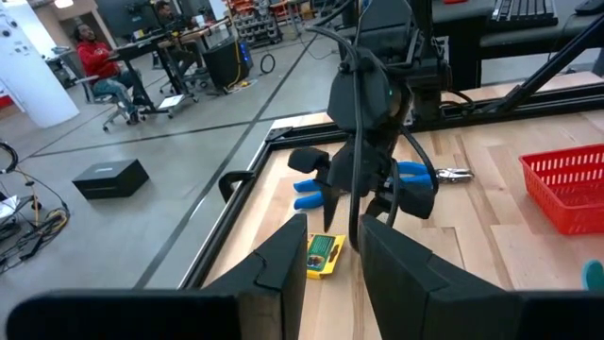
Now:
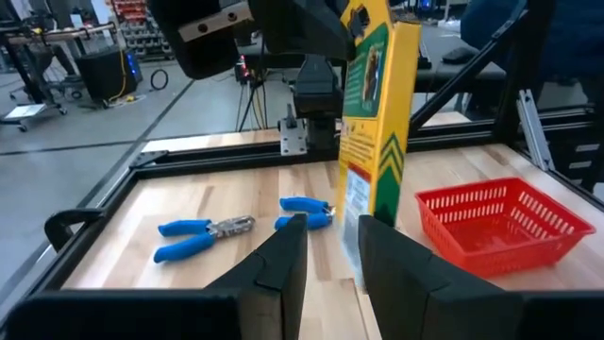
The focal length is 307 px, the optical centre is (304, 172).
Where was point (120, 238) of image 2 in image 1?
[266, 193]
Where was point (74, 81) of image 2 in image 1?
[201, 73]
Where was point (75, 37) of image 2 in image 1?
[201, 35]
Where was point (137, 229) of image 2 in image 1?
[277, 186]
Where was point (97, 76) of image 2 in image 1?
[219, 67]
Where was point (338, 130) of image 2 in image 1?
[443, 102]
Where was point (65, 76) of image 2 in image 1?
[195, 70]
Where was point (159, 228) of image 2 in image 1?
[294, 185]
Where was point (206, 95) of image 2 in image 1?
[309, 75]
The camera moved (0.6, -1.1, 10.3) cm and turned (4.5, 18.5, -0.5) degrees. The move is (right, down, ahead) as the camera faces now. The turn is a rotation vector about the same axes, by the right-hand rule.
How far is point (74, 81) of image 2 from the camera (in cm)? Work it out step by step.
Match in image 1: (201, 73)
Lens distortion: small
With the camera's turn undone = (201, 73) rotated by (-4.5, -18.5, 0.5) degrees = (78, 82)
Disparity in x = 78 - 74 = 4 px, too small to triangulate
Depth by eye ≈ 371.6 cm
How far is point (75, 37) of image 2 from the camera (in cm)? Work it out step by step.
Match in image 1: (201, 35)
Lens distortion: small
With the camera's turn undone = (201, 35) rotated by (-4.5, -18.5, 0.5) degrees = (80, 40)
Disparity in x = 80 - 75 = 5 px, too small to triangulate
Depth by eye ≈ 352.1 cm
